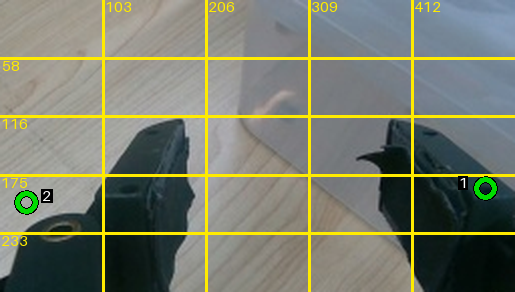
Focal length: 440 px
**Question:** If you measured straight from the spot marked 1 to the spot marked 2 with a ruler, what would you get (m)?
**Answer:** 0.202

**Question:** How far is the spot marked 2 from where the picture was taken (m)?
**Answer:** 0.210

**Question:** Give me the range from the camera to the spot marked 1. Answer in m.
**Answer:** 0.080

